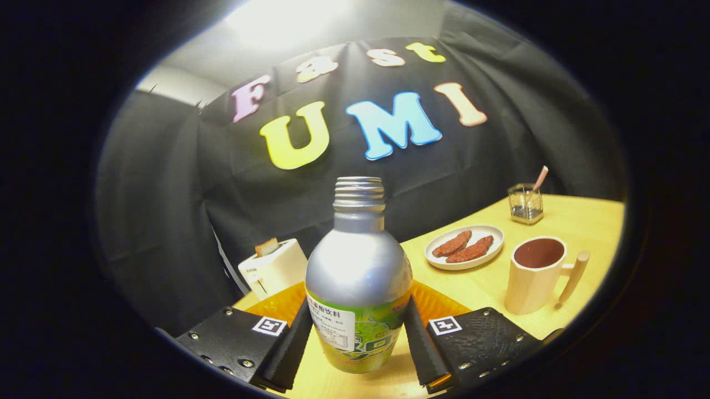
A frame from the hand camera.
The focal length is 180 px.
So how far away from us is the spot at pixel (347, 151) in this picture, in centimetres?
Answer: 64.1
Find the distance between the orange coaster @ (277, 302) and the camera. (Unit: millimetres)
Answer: 93
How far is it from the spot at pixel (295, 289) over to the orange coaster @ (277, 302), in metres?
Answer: 0.021
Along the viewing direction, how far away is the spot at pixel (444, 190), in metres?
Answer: 0.633
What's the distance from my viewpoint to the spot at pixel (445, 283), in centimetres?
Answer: 25.6
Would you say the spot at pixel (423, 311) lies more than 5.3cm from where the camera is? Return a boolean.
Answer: true
